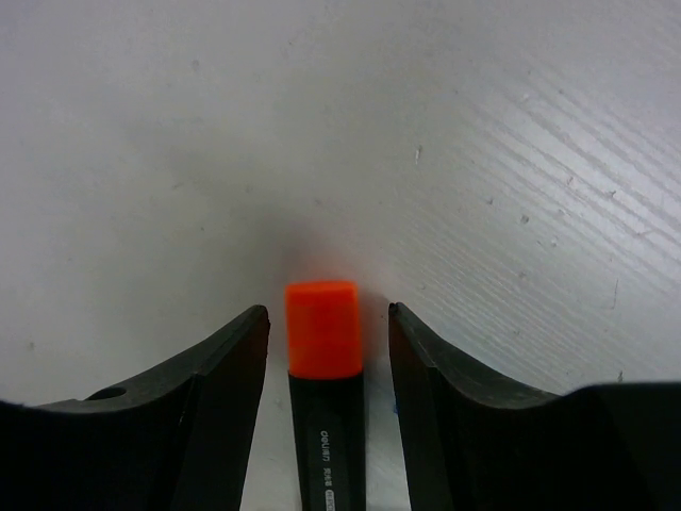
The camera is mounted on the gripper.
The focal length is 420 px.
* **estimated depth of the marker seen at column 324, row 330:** 143 mm.
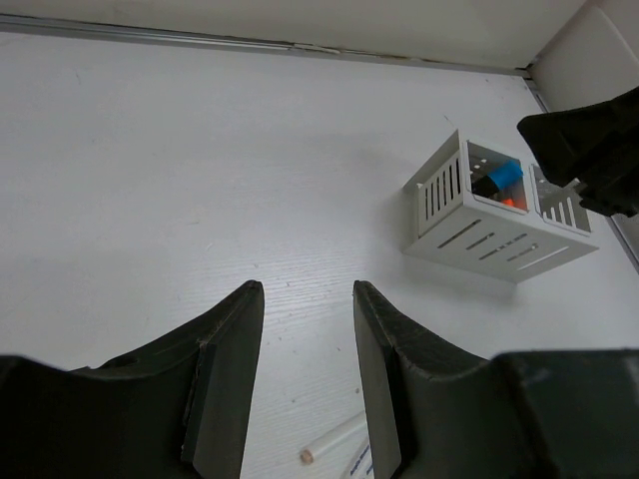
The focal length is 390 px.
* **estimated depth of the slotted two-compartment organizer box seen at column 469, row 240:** 463 mm.
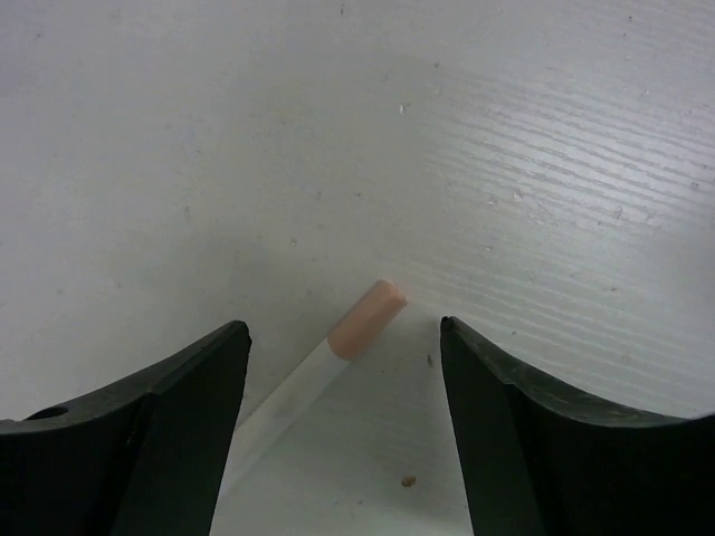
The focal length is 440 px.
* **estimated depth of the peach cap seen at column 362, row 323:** 160 mm.
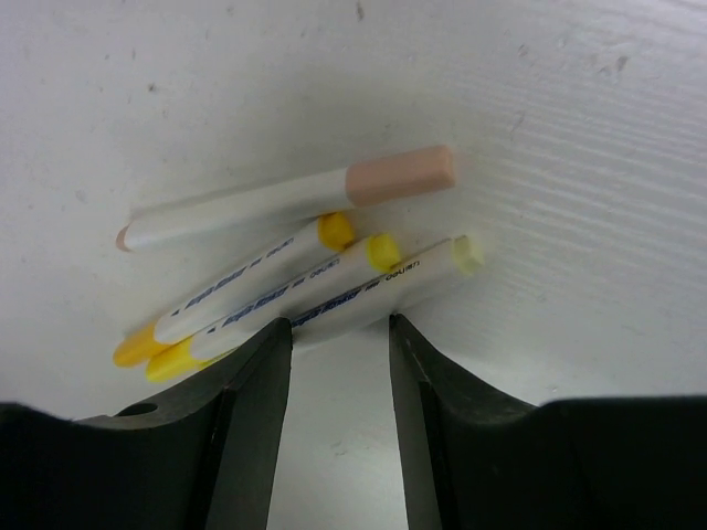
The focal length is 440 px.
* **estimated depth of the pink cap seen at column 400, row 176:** 120 mm.
